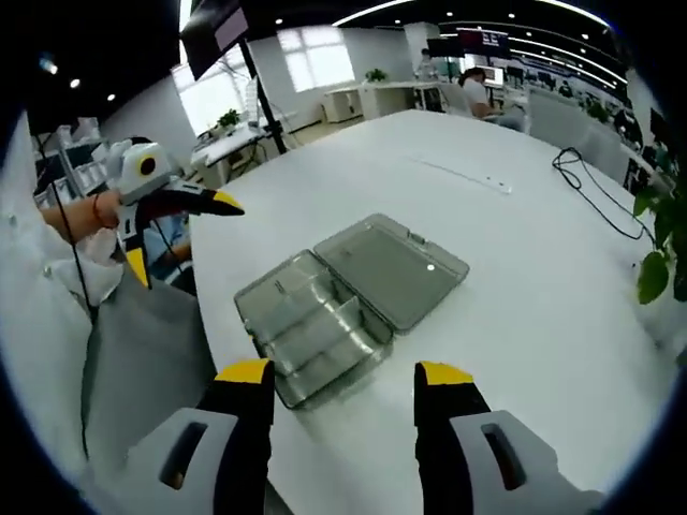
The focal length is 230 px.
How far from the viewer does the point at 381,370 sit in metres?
0.207

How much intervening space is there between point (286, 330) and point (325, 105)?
16.801 feet

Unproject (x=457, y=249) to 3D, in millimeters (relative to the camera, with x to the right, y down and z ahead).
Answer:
(159, -18, 290)

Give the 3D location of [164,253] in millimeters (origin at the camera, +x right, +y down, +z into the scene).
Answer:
(-709, -35, 693)

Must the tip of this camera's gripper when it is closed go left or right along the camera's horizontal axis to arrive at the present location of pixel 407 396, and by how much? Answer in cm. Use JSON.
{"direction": "right", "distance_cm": 5.6}

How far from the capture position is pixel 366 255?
28.3cm

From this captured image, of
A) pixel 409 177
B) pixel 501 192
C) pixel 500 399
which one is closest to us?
pixel 500 399

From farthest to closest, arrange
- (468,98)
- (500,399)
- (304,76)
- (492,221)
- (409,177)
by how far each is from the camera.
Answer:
(304,76) → (468,98) → (409,177) → (492,221) → (500,399)

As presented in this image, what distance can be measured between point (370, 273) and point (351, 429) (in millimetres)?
173

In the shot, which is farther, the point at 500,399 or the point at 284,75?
the point at 284,75

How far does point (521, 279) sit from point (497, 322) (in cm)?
7.9

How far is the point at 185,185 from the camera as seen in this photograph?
243 mm

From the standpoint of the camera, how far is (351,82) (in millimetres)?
4151

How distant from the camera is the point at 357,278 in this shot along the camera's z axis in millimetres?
259

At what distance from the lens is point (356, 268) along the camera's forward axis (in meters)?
0.270

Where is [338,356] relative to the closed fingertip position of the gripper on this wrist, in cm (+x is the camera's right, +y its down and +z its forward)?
(-1.0, 3.8, 10.1)

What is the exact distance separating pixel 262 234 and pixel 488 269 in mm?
391

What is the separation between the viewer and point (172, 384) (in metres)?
0.184

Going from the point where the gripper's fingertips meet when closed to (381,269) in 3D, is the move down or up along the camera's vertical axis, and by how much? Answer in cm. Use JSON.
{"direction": "up", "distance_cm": 5.3}

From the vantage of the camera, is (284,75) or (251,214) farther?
(284,75)

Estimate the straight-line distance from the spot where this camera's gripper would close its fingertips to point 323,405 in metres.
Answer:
0.107

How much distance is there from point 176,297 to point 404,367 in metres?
0.356

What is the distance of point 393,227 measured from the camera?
30.5cm

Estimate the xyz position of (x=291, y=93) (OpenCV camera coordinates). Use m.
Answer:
(-1.130, -3.616, 3.789)

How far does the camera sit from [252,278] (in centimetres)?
33.9

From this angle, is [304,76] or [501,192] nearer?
[501,192]

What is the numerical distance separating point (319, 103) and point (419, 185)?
5.143 m
